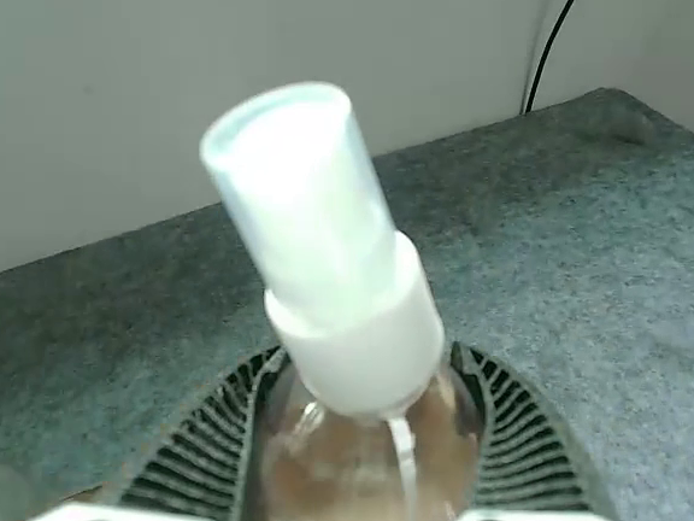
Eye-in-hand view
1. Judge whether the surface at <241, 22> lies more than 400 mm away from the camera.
Nope.
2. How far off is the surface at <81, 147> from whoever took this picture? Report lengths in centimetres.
About 29.7 cm.
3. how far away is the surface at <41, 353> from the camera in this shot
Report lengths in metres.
About 0.262 m.
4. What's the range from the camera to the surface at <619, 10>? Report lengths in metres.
About 0.385 m.
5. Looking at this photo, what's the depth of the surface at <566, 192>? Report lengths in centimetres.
About 32.0 cm.
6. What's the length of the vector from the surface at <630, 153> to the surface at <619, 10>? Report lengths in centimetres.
About 12.0 cm.
